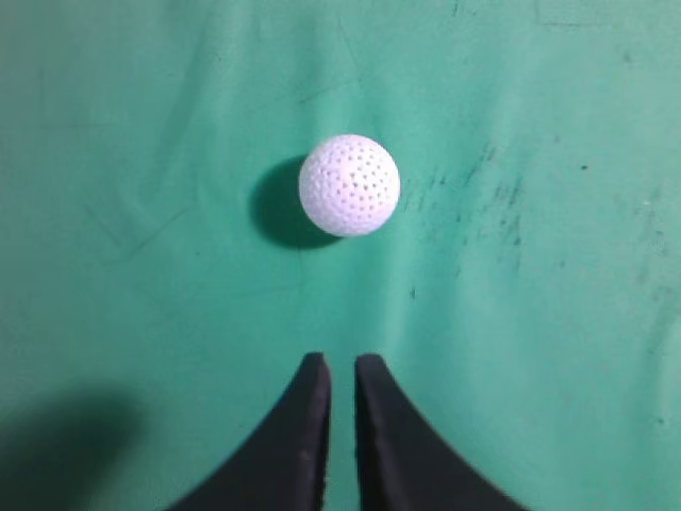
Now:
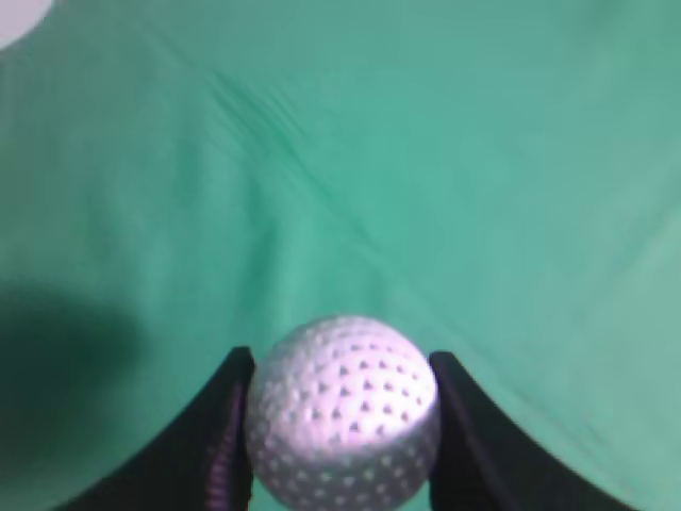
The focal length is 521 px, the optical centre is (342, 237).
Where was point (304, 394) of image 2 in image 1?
moved
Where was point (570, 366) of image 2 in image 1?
out of view
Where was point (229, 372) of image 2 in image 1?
on the gripper
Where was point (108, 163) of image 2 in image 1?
out of view
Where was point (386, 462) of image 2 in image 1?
moved
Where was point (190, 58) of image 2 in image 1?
out of view
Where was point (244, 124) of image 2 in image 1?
out of view
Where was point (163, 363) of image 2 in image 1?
out of view
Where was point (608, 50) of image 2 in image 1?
out of view
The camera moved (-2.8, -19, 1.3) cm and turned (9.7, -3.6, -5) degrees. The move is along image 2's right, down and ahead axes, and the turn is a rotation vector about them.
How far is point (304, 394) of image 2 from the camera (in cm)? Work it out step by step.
Match in image 1: it moved, so can't triangulate
Depth ≈ 9.0 cm
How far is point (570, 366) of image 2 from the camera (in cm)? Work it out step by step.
Match in image 1: out of view, so can't triangulate
Depth ≈ 24.7 cm
